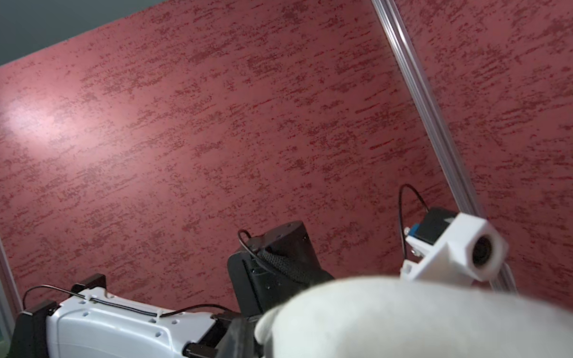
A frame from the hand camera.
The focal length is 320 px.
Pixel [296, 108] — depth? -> 75.0 cm
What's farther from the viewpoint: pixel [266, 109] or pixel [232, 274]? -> pixel [266, 109]
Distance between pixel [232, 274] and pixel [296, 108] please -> 53.9 cm
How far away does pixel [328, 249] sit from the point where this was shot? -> 75.6 cm
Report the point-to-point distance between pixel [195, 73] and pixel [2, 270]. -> 58.6 cm
